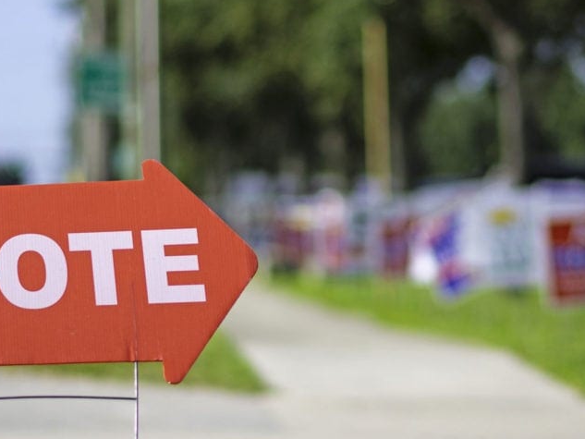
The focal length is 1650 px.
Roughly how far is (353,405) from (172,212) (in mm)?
6244

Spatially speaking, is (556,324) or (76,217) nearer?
(76,217)

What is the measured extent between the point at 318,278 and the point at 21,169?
1822 centimetres

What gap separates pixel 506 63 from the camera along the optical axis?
27841 mm

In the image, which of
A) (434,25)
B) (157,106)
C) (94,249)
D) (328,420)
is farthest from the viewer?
(434,25)

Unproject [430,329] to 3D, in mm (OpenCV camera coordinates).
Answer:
(1623, 1297, 19353)

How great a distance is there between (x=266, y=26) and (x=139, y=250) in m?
36.2

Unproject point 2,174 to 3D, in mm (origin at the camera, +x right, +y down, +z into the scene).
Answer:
(-2469, -385, 14126)

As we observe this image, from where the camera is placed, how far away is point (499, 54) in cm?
3009

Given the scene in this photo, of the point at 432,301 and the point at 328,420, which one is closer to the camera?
the point at 328,420

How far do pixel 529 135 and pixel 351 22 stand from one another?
20.0 ft

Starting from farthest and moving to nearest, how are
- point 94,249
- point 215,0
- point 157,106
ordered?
point 215,0
point 157,106
point 94,249

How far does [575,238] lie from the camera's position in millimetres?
17844

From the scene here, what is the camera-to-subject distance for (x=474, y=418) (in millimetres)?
11135

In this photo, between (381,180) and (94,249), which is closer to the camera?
(94,249)

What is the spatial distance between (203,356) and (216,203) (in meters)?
51.0

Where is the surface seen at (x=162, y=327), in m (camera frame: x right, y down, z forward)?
(-0.47, 0.39, 5.90)

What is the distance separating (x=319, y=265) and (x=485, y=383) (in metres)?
19.1

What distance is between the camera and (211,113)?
5661cm

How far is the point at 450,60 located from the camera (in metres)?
37.3

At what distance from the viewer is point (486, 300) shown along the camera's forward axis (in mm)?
23840

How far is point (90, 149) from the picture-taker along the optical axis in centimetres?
2276

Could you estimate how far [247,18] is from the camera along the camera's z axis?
135ft
